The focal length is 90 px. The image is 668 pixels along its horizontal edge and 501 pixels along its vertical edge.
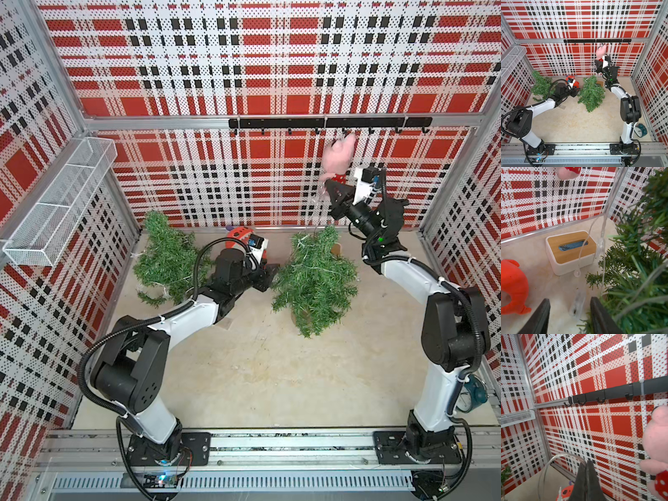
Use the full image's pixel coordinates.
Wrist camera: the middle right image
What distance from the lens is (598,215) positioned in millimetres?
722

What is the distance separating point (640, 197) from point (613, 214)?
0.18 m

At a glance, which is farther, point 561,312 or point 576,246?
point 576,246

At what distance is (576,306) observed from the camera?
0.863ft

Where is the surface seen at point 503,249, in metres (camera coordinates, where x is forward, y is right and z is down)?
(0.298, -0.292, -0.003)

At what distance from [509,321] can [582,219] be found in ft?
1.83

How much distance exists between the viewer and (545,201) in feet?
1.30

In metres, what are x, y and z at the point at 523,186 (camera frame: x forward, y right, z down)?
(0.301, -0.216, -0.212)

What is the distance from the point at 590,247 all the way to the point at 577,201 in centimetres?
31.8

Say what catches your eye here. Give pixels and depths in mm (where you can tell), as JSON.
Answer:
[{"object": "tissue box", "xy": [570, 247], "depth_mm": 320}, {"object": "string light", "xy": [601, 241]}]

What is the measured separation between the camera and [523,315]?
21.0 centimetres

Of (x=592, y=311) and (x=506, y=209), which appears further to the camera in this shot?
(x=506, y=209)

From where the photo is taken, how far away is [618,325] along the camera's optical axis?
0.374 feet

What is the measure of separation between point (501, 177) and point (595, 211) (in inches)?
21.47

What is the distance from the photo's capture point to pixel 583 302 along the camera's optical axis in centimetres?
27.7

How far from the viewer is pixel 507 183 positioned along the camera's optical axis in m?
0.26

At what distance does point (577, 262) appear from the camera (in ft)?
0.99

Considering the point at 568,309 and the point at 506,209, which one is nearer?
the point at 568,309
